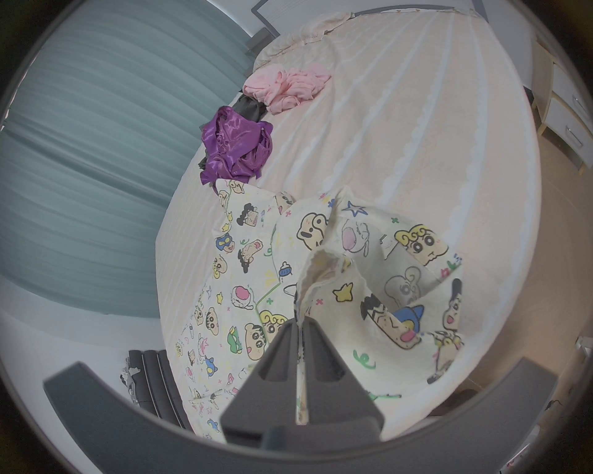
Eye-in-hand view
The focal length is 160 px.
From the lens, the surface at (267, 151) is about 313 mm away.
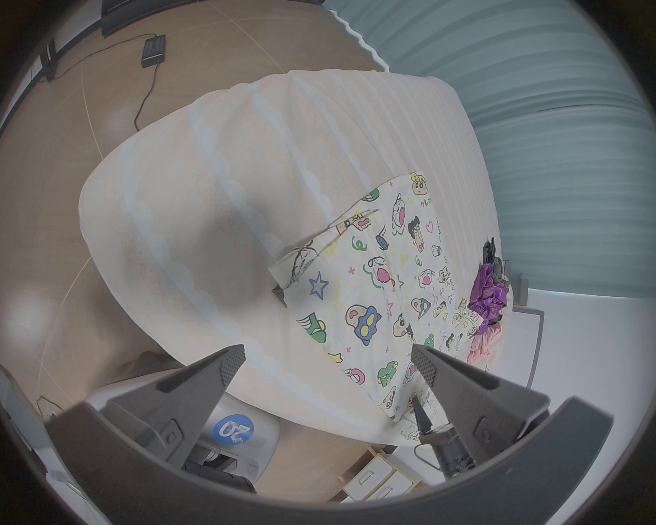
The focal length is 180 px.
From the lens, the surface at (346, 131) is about 207 mm away.
